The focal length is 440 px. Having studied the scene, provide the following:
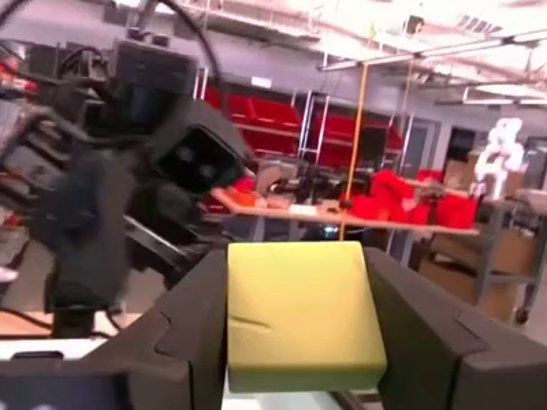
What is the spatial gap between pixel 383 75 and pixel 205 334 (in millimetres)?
5188

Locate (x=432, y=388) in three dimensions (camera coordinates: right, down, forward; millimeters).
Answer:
(24, 28, 70)

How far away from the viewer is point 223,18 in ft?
14.673

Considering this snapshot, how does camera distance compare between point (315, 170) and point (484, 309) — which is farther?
point (484, 309)

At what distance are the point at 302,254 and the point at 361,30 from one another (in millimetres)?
5164

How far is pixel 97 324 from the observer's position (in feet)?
2.073

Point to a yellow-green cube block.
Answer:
(301, 315)

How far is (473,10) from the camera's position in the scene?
447.8cm

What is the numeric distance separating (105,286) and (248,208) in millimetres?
2297

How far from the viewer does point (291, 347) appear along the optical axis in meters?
0.087

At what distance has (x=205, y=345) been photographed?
2.77 inches

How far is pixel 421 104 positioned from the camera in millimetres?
5058

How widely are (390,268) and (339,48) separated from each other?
16.766 feet

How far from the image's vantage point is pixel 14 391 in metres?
0.034

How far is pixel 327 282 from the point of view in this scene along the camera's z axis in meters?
0.095

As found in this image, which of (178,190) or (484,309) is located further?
(484,309)

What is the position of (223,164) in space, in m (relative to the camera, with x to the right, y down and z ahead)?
(-0.032, -0.026, 0.282)

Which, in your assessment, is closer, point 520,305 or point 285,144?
point 520,305
